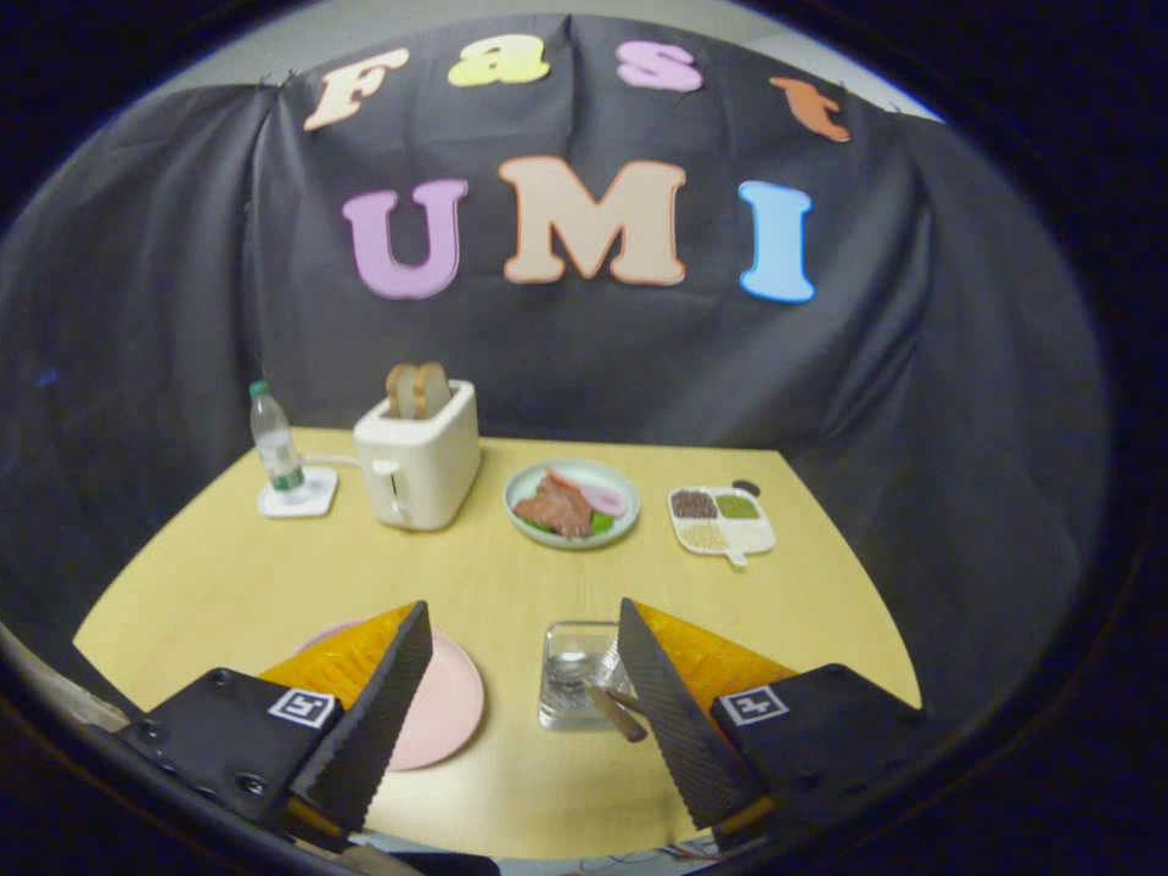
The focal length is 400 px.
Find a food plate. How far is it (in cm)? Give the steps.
Location: (589, 472)
Edges: (505, 504), (639, 504)
Span in the image = 639 - 505 = 134 px
Physical span ≈ 20.4 cm
Depth = focal length * physical span / span in the image = 400 * 20.4 / 134 = 60.9 cm
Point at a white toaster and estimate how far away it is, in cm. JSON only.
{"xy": [421, 458], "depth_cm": 48.4}
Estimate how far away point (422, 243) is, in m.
0.678
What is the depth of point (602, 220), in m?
0.614
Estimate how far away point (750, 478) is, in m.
0.687
